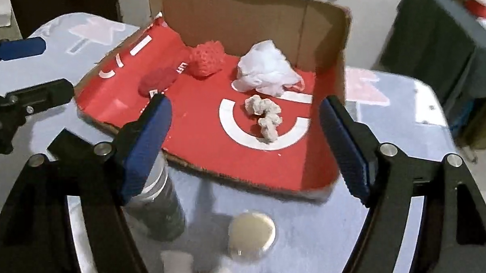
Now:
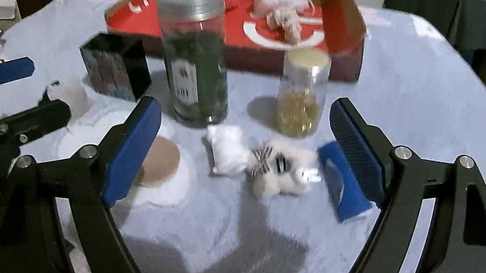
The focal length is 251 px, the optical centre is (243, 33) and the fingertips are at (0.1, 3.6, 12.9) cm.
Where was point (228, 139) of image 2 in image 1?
[177, 266]
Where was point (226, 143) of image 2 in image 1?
[175, 270]
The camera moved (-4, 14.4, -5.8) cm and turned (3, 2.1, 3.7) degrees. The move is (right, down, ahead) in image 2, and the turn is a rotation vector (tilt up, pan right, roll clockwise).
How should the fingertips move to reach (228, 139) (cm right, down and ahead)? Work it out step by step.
In image 1: (177, 266)
Lens distortion: too large to triangulate
Depth ≈ 19.3 cm
Right of the camera ≈ -1.2 cm
Down from the camera ≈ 8.7 cm
From the fingertips = (right, down, depth) - fingertips = (-1.2, 8.7, 19.3) - (0.1, 3.6, 12.9) = (-1.3, 5.1, 6.4) cm
If I closed now, would that point be between the fingertips? no
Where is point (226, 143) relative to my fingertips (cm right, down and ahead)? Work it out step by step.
In image 1: (175, 270)
Lens distortion: too large to triangulate
Depth ≈ 18.9 cm
Right of the camera ≈ -1.4 cm
Down from the camera ≈ 8.9 cm
From the fingertips = (right, down, depth) - fingertips = (-1.4, 8.9, 18.9) - (0.1, 3.6, 12.9) = (-1.5, 5.3, 6.0) cm
If I closed now, would that point be between the fingertips? no
